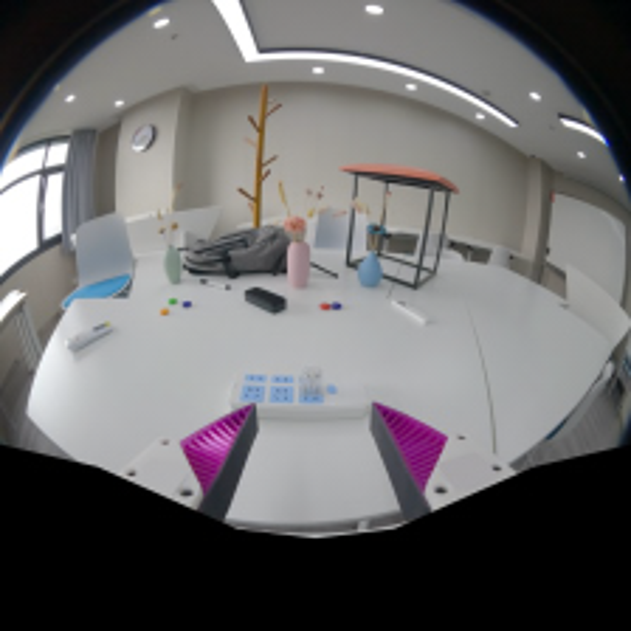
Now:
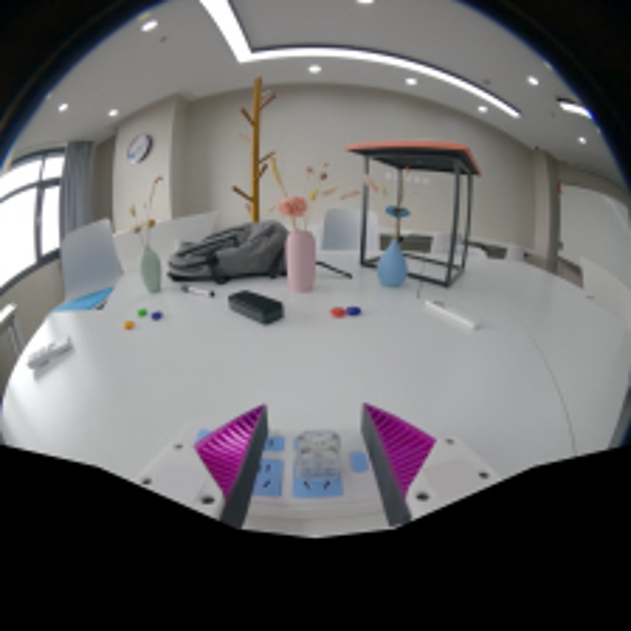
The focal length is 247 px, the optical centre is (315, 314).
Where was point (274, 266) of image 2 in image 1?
[276, 265]
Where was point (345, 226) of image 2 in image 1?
[336, 225]
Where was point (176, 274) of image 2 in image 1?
[192, 268]
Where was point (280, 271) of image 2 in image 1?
[280, 269]
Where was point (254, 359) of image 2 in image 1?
[267, 337]
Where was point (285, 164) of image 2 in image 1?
[284, 161]
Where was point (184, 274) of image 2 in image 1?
[200, 268]
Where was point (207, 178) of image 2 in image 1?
[208, 170]
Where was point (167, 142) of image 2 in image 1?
[171, 133]
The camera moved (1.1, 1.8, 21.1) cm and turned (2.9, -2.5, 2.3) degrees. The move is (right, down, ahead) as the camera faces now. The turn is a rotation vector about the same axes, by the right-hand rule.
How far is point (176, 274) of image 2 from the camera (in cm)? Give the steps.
In image 1: (192, 268)
Lens distortion: too large to triangulate
Depth ~ 82.6 cm
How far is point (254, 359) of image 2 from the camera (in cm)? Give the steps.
In image 1: (267, 337)
Lens distortion: small
Without the rotation = (267, 337) rotated by (-2.9, 2.5, -2.3) degrees = (279, 351)
Disparity in x = 279 - 254 = 25 px
Pixels from centre = 279 - 315 = -36 px
Depth = (focal length * move right - pixels from centre * move ahead) / disparity = (247 * 1.1 - (-36) * 21.1) / 25 = (271.7 - (-759.6)) / 25 = 1031.3 / 25 = 41.3 cm
